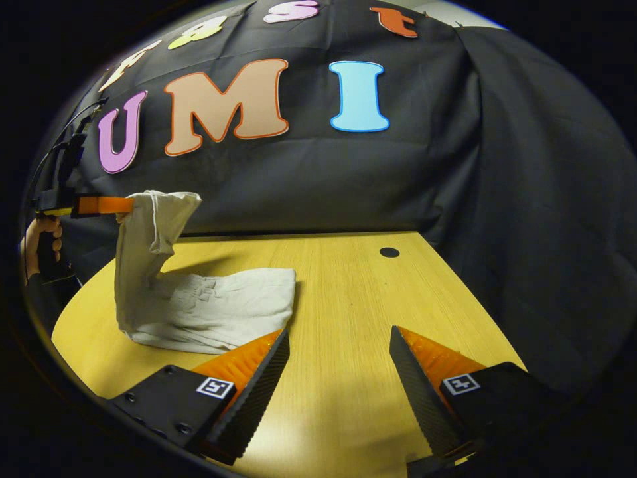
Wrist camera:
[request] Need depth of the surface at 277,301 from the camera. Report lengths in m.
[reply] 0.351m
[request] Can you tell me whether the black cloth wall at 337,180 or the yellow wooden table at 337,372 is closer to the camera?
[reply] the yellow wooden table
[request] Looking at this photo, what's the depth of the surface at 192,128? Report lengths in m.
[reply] 0.461m
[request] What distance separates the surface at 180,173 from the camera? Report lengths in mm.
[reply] 549mm
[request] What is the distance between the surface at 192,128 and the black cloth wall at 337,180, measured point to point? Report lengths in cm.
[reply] 47.8cm
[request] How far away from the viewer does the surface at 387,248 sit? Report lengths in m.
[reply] 0.579m
